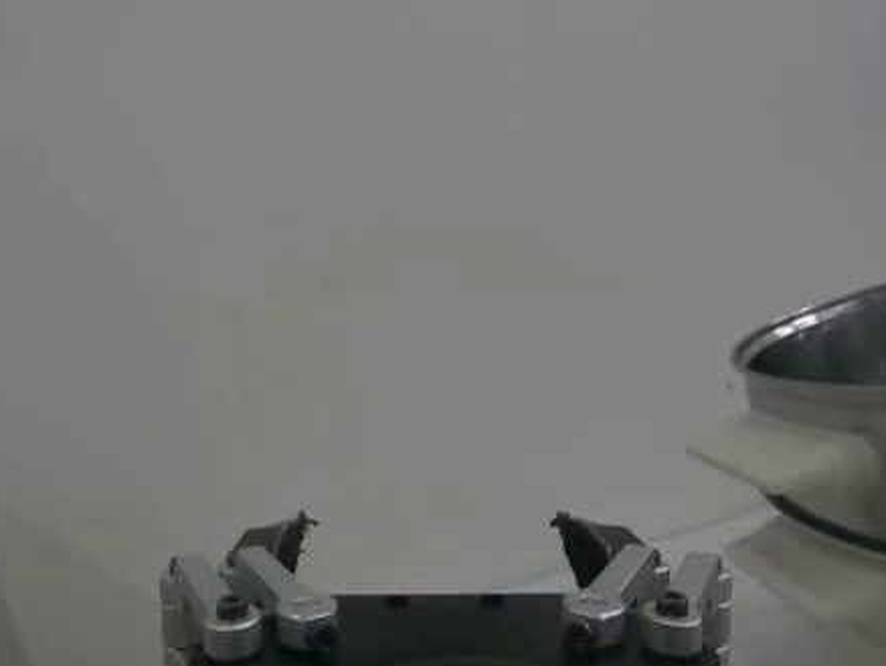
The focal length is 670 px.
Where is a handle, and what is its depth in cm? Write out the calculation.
Pixel: (802, 462)
Endpoints: (694, 437), (877, 479)
Size in the image = sqrt((877 - 694)^2 + (479 - 437)^2) = 188 px
True size: about 8.5 cm
Depth = focal length * true size / size in the image = 670 * 8.5 / 188 = 30.3 cm
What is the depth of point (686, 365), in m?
0.649
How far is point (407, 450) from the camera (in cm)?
65.2
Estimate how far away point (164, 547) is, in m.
0.658
